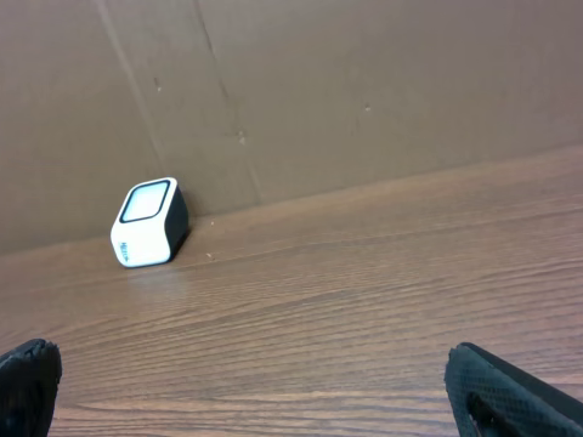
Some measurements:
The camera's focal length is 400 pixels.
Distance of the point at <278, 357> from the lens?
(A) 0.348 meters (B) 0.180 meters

(A) 0.348 meters

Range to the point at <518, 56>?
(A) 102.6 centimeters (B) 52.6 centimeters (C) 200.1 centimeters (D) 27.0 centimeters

(B) 52.6 centimeters

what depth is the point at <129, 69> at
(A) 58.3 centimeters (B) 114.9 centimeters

(A) 58.3 centimeters

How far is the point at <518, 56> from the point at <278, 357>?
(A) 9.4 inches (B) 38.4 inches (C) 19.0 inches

(C) 19.0 inches

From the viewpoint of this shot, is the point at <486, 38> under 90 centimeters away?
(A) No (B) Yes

(B) Yes

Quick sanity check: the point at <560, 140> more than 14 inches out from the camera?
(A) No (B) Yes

(B) Yes

